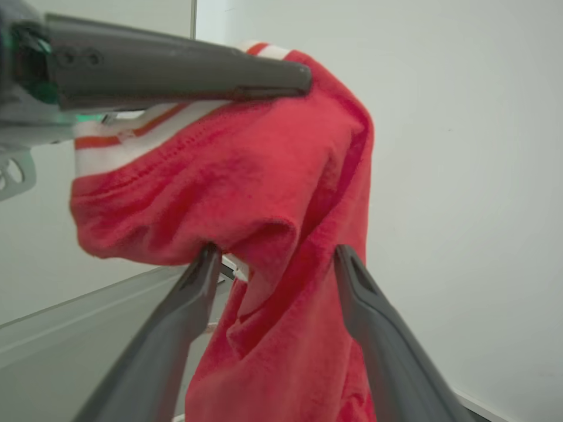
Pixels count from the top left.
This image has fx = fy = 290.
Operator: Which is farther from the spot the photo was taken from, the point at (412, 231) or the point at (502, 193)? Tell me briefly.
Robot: Probably the point at (412, 231).
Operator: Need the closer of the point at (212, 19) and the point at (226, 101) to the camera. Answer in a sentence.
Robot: That would be the point at (226, 101).
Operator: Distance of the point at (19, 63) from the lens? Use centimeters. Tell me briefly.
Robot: About 7.0 centimeters from the camera.
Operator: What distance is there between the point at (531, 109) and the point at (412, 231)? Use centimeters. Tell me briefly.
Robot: About 30.1 centimeters, straight-line.
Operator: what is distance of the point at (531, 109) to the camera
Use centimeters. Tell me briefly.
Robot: 47.7 centimeters.
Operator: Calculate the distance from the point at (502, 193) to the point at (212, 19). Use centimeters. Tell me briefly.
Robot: ~92.6 centimeters
